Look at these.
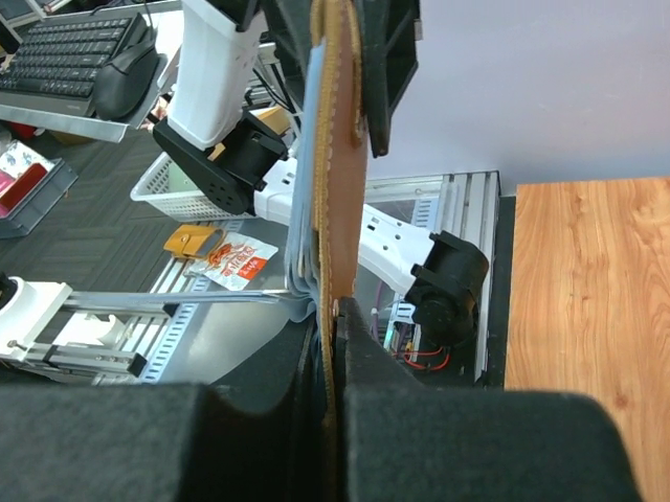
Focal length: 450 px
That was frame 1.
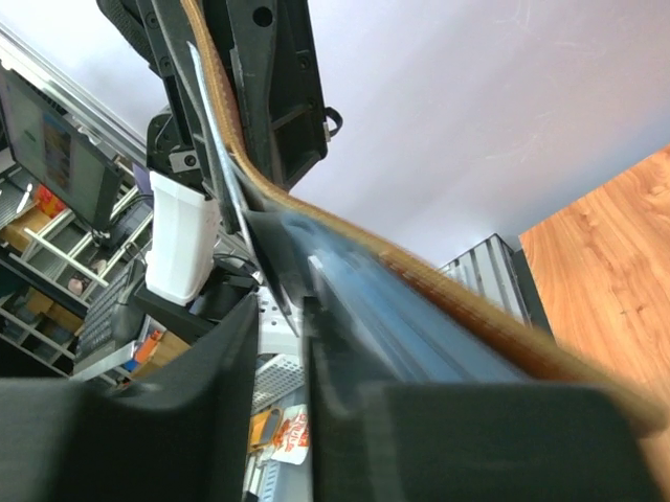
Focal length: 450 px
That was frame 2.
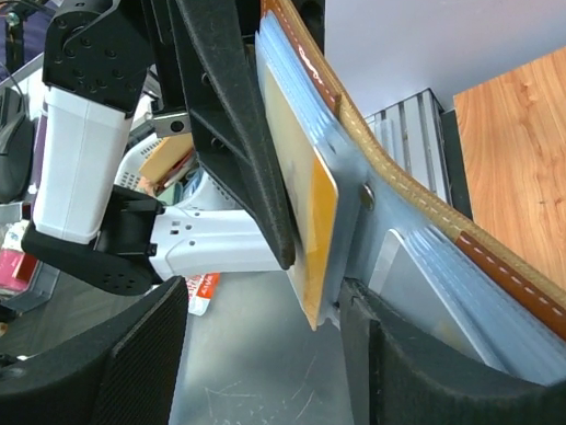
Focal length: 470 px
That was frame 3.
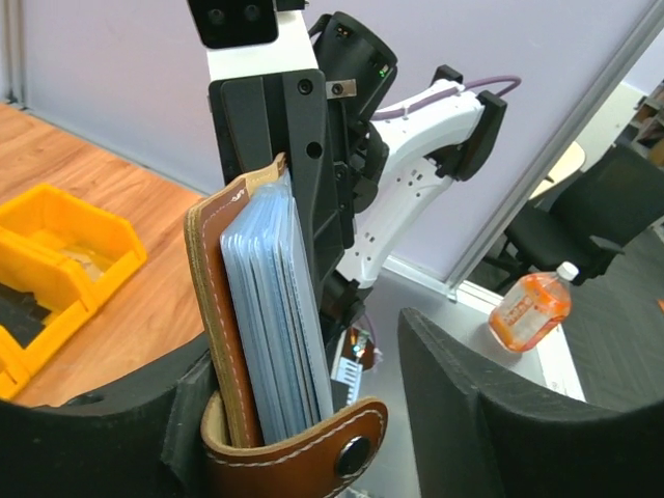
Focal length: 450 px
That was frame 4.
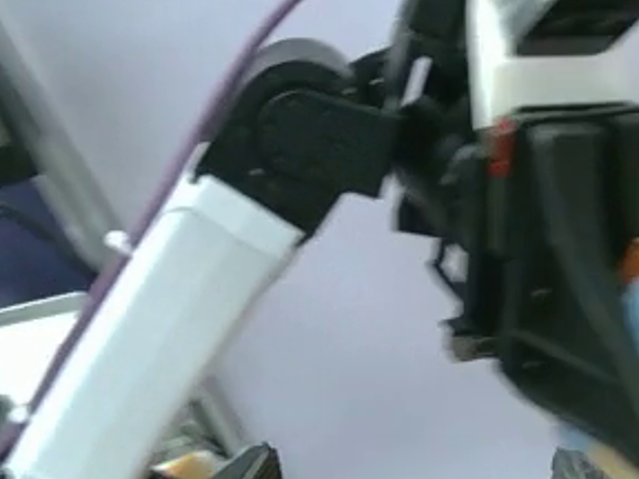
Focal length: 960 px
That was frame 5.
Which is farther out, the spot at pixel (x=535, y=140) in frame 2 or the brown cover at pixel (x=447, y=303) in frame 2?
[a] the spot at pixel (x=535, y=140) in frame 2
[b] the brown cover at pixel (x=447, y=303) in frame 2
[a]
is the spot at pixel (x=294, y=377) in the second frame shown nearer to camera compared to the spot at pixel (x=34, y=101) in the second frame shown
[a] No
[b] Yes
[a]
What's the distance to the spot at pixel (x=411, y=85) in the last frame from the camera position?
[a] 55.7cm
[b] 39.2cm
[b]
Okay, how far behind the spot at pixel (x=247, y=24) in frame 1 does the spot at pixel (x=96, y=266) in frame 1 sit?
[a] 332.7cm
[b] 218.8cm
[b]
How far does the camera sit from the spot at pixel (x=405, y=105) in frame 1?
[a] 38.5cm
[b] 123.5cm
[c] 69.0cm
[c]
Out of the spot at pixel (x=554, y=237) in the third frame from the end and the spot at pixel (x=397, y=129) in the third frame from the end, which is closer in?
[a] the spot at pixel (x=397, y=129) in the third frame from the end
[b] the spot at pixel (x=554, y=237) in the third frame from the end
[b]
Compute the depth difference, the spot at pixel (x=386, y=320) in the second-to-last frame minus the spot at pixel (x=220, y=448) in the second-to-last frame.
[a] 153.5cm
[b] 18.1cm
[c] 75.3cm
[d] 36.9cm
[c]
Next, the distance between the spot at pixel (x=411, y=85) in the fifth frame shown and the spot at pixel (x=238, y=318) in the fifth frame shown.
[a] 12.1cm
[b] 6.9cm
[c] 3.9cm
[a]
